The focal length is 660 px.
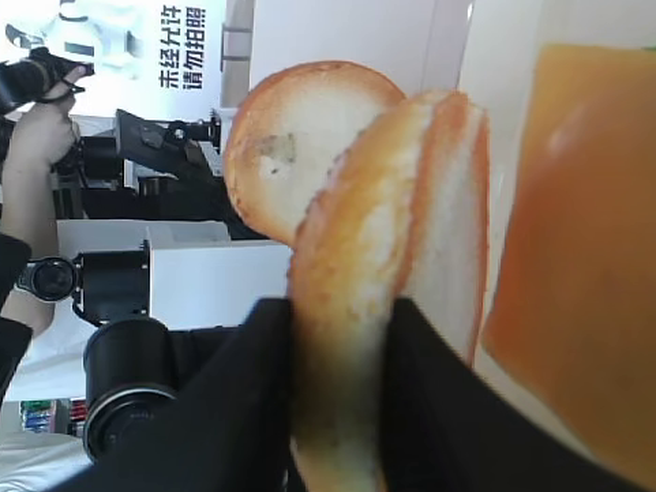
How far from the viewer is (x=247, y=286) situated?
1.018 metres

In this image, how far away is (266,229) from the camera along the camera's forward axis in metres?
0.318

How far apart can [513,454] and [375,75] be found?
253 millimetres

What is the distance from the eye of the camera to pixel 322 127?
11.97 inches

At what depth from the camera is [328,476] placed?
0.395 feet

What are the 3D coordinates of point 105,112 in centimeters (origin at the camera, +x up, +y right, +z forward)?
(56.9, -94.5, 282.3)

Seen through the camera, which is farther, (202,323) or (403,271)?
(202,323)

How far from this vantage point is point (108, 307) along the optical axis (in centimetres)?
95.7

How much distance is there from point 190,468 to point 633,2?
0.650 feet

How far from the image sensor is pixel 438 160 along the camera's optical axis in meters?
0.127

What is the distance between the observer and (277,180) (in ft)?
1.012

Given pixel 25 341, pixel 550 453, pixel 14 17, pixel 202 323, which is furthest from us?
pixel 14 17

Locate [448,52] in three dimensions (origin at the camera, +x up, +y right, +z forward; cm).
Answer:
(8.0, 4.9, 26.9)

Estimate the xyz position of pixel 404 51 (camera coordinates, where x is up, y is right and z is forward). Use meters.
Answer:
(0.105, 0.041, 0.354)

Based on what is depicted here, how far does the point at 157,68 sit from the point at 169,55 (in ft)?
0.259

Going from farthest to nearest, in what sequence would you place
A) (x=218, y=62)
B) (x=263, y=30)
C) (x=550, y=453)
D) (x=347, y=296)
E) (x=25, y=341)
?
(x=218, y=62) → (x=263, y=30) → (x=25, y=341) → (x=347, y=296) → (x=550, y=453)

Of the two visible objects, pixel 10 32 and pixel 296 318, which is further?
pixel 10 32

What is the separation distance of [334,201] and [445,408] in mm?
47

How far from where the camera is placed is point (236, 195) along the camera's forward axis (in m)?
0.308

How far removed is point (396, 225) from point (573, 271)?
2.43 inches

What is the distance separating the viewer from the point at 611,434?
0.145 metres

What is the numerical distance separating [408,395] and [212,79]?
290.1 centimetres

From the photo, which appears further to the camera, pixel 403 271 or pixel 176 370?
pixel 176 370
